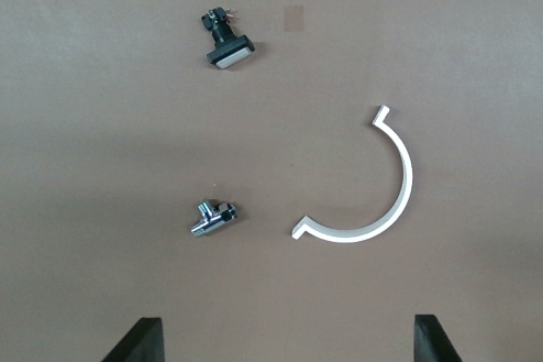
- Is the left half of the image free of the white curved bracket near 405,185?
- Yes.
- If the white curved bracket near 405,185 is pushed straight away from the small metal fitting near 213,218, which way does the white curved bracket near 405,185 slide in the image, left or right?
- Right.
